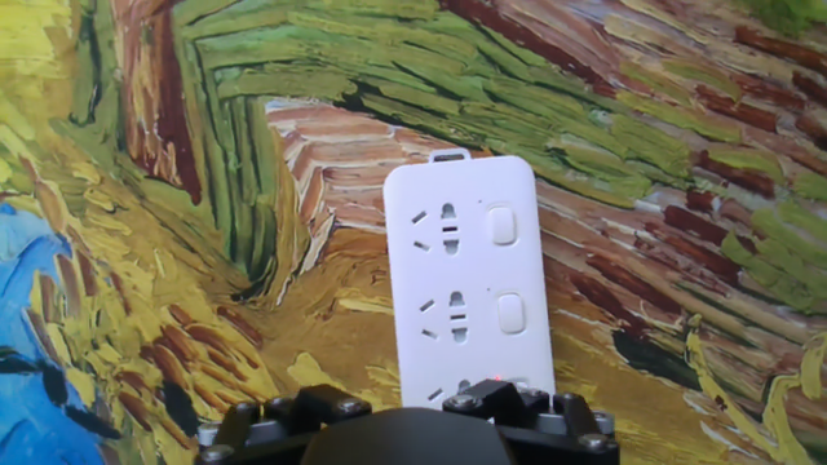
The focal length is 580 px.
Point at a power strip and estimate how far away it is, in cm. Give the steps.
Location: (460, 200)
Edges: (392, 283), (541, 269)
Apparent size = √((541 - 392)² + (283 - 269)²) = 150 px
True size ≈ 7.0 cm
Depth = focal length × true size / apparent size = 580 × 7.0 / 150 = 27.1 cm
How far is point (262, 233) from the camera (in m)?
0.296
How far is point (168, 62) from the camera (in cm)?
29.3
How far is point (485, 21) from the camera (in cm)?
30.1
